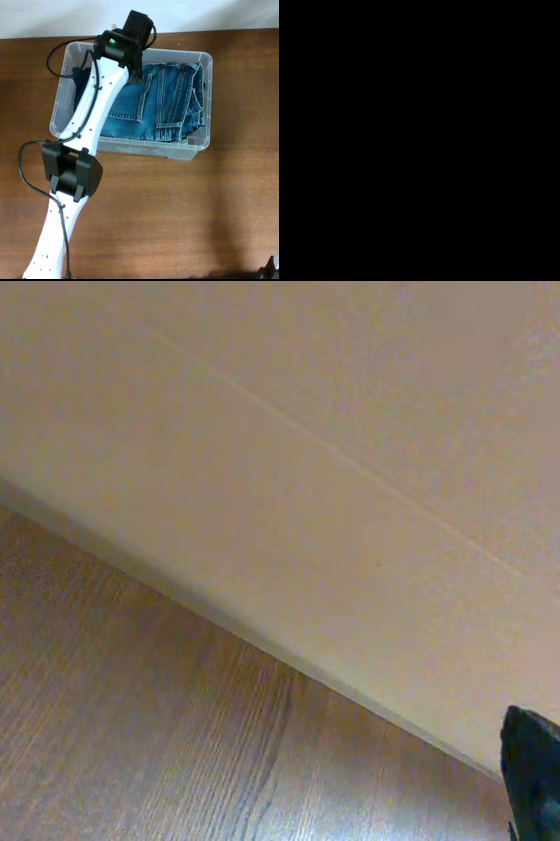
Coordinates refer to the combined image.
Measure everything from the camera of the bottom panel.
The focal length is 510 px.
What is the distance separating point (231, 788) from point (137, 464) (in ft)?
0.794

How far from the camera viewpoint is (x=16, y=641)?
13.15 inches

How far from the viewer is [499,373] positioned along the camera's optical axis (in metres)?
0.250

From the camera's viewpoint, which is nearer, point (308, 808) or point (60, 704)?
point (60, 704)

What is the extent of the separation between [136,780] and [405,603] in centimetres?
22.2

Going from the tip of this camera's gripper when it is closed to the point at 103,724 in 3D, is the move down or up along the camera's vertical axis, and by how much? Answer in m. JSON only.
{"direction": "down", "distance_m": 0.078}

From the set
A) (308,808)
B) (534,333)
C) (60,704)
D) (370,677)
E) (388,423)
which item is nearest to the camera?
(534,333)

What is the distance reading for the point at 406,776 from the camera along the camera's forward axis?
1.404 feet

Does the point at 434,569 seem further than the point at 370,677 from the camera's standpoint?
No

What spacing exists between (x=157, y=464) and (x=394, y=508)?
0.164m

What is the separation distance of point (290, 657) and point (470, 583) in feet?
0.586

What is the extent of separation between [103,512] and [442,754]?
359 millimetres

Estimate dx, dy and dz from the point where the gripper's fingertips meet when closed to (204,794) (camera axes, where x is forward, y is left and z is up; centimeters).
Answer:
(24.9, 4.1, -12.7)

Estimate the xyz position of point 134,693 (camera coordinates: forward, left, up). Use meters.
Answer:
(0.356, 0.105, -0.096)

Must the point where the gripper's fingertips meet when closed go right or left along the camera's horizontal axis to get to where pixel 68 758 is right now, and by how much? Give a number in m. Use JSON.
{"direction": "left", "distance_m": 0.126}

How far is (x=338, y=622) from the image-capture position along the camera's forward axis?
410 millimetres

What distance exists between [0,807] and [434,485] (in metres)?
0.319

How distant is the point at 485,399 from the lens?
0.854 feet

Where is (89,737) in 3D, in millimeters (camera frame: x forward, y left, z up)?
(326, 128, -119)

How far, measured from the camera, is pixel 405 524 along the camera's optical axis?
1.069 feet

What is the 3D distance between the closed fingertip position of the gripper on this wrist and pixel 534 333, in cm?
23.0

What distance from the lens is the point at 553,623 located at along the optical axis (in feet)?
1.135

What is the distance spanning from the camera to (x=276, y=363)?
0.912 ft

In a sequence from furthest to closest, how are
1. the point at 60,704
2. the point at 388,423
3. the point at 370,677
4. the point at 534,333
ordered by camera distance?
the point at 370,677, the point at 60,704, the point at 388,423, the point at 534,333

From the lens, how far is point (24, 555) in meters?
0.367

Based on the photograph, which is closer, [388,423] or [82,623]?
[388,423]

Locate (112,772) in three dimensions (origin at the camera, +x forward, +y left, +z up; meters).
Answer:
(0.322, 0.110, -0.140)
